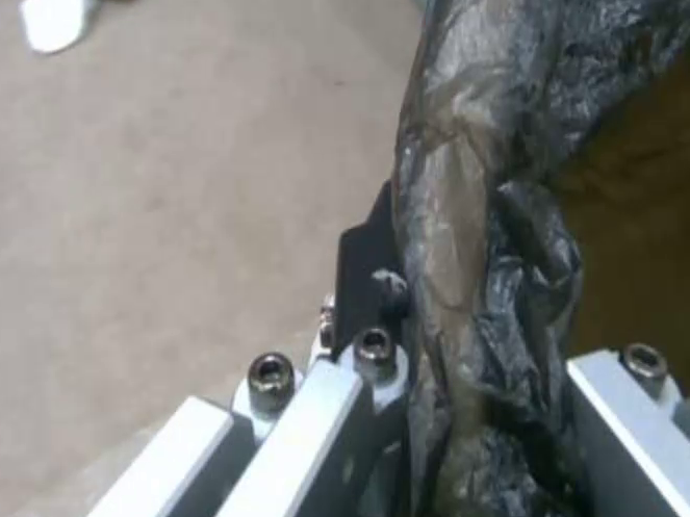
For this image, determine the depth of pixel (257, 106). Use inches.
I'd say 26.3 in.
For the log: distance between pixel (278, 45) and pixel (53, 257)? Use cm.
About 36.2 cm, straight-line.
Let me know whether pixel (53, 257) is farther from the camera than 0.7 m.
No
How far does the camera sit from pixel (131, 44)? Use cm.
I'd say 71.1 cm.
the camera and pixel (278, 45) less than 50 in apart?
Yes
